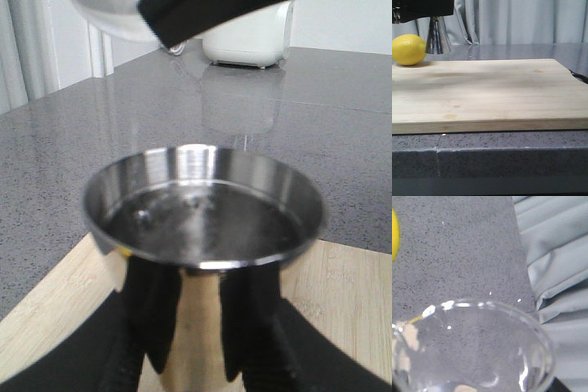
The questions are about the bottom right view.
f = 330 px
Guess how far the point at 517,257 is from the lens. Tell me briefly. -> I'd estimate 23.5 inches.
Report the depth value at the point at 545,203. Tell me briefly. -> Estimated at 22.9 inches.
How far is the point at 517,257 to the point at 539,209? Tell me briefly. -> Close to 3.5 inches.
